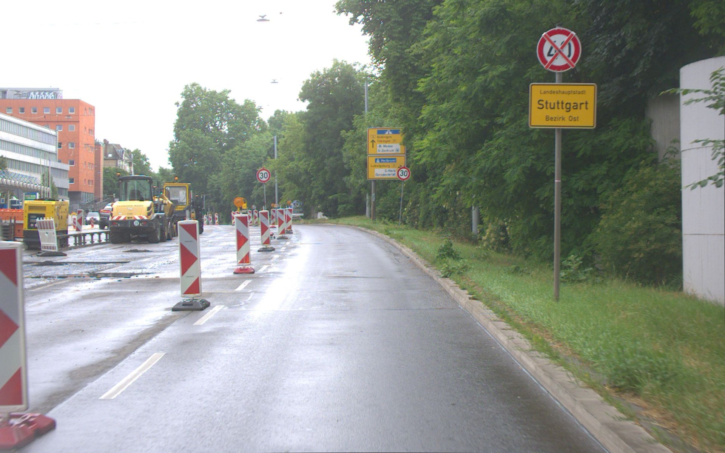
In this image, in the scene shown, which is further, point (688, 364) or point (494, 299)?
point (494, 299)

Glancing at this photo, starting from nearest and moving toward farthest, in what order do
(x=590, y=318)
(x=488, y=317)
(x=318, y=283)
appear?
(x=590, y=318) → (x=488, y=317) → (x=318, y=283)

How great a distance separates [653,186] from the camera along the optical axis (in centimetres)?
2569

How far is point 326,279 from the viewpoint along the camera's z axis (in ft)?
79.8

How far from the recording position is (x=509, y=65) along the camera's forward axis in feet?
94.5

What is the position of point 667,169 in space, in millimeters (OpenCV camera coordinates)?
(6048, -1030, 25471)

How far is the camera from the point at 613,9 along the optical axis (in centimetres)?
3000

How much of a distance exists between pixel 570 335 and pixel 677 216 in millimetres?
11980

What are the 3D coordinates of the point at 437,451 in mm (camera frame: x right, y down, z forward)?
(485, 1435, 8150)

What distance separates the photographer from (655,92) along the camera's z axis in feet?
89.3

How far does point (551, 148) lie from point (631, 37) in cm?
311

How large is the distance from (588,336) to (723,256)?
1044cm

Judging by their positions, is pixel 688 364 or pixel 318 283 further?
pixel 318 283

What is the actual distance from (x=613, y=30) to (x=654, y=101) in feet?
6.72

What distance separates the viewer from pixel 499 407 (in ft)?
31.9

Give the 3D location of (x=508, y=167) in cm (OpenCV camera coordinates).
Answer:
(337, -123, 2927)

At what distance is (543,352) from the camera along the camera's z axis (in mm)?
12173

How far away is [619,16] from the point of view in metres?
28.3

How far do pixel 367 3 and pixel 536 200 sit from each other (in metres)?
34.7

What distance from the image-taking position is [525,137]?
101 ft

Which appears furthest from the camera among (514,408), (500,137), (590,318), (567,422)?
(500,137)

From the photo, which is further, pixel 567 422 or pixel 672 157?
pixel 672 157

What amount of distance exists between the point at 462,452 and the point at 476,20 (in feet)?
85.9
